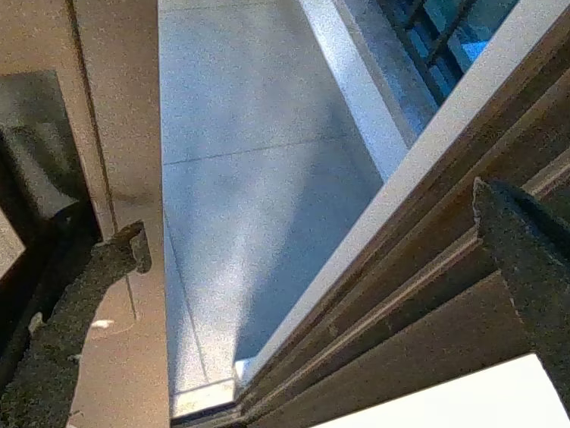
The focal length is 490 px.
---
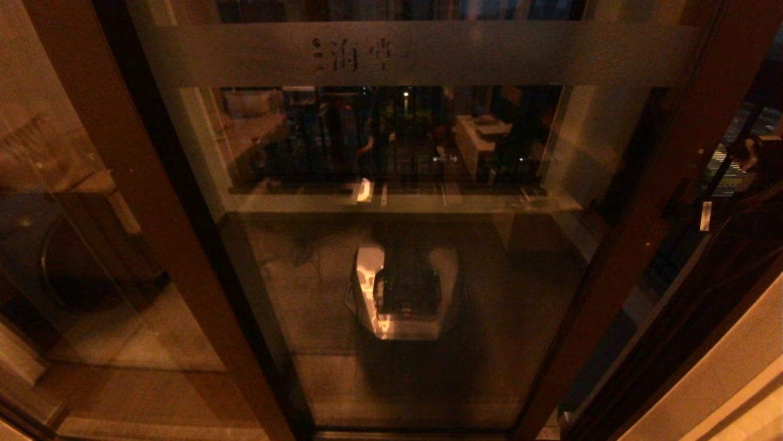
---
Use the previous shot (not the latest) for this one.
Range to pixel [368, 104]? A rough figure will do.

~1.4 metres

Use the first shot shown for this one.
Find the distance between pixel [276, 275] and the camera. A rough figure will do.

~1.3 metres

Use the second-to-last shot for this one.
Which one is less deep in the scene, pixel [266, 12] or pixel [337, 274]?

pixel [337, 274]

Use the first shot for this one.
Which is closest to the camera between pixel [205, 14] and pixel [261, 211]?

pixel [261, 211]

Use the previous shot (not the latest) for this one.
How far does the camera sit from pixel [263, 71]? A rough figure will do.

~1.6 metres

